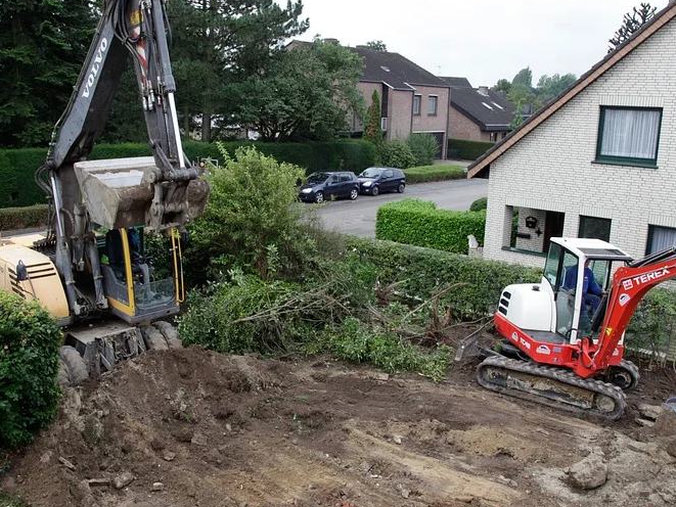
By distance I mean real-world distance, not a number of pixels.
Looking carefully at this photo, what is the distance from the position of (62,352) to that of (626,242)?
1344 centimetres

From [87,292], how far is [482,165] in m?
11.9

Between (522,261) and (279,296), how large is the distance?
887 cm

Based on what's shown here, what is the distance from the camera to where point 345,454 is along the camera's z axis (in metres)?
9.38

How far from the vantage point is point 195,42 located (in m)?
34.1

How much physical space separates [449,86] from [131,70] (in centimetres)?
3302

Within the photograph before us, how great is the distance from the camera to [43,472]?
8317mm

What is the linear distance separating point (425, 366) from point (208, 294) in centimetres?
502

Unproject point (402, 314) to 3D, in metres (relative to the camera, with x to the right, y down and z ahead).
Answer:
(1.37, 1.29, 14.66)

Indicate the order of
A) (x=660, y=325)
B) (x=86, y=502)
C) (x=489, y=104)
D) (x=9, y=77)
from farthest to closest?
1. (x=489, y=104)
2. (x=9, y=77)
3. (x=660, y=325)
4. (x=86, y=502)

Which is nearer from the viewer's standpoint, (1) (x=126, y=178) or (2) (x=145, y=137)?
(1) (x=126, y=178)

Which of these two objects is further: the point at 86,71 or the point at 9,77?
the point at 9,77

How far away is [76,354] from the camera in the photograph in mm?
11091

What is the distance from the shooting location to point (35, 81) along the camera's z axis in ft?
98.5

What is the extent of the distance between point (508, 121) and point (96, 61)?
5787cm

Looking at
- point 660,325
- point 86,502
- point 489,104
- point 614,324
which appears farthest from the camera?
point 489,104

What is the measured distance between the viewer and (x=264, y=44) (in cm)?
3547

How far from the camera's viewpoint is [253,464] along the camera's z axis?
9.06 metres

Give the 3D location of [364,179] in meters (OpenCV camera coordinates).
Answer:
(1.50, -4.19, 39.14)

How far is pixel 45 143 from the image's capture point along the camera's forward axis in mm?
31023

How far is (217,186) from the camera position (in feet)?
49.0

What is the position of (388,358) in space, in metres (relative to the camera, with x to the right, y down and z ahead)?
(0.92, 1.92, 12.61)
